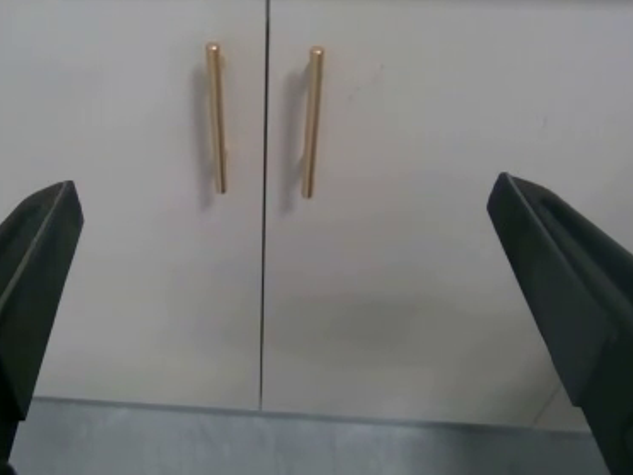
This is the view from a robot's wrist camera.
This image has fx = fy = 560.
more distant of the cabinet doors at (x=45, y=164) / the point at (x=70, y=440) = The point at (x=70, y=440)
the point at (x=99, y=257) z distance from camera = 0.58 metres
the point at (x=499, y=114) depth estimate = 0.47 metres
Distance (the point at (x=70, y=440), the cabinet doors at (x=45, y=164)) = 0.56 metres
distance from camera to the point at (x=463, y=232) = 0.57 metres
